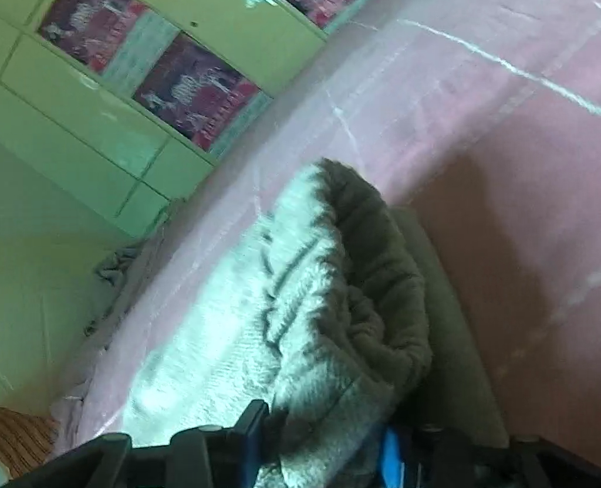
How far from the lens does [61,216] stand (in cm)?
182.1

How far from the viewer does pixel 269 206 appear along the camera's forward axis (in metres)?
0.52

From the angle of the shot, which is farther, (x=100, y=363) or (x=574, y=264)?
(x=100, y=363)

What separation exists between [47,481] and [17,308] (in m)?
1.59

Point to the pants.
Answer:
(333, 291)

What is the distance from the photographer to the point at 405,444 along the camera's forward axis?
0.10m

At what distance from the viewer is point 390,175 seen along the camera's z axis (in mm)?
314

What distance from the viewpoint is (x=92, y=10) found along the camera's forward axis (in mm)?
1559

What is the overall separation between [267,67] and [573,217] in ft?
5.87

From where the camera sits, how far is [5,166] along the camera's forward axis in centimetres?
173.0

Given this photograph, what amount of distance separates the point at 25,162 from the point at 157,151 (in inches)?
27.99

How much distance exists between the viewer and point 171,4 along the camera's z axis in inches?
62.63

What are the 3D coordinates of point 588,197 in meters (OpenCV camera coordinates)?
(0.112, -0.023, 0.145)

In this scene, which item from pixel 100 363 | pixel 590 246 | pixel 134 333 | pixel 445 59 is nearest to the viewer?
pixel 590 246

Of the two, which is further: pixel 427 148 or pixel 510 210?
pixel 427 148

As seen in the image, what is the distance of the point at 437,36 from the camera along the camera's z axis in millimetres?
425

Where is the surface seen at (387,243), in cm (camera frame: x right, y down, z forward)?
(3.5, -0.1, 17.6)

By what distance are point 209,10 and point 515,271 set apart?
1.83 m
